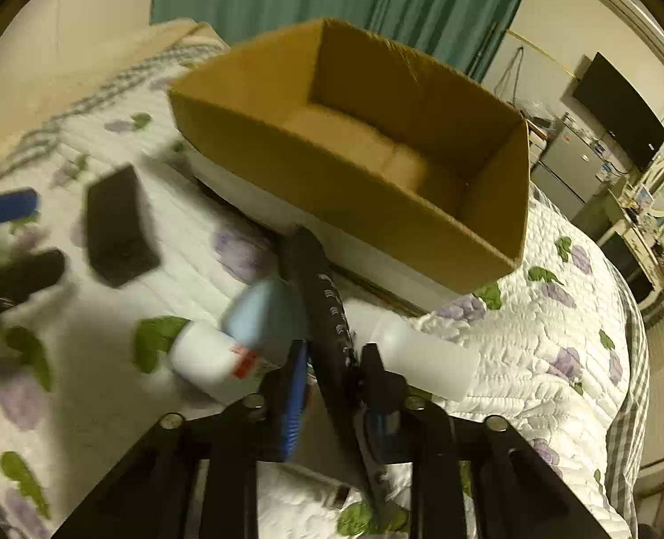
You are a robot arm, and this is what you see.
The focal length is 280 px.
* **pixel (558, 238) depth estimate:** 25.7 cm
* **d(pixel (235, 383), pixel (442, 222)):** 12.2 cm
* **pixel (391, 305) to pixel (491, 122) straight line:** 19.4 cm
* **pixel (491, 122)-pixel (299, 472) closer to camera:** Pixel (299, 472)
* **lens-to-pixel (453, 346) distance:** 14.0 cm
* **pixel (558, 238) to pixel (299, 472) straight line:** 36.4 cm
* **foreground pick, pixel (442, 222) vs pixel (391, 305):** Pixel (442, 222)
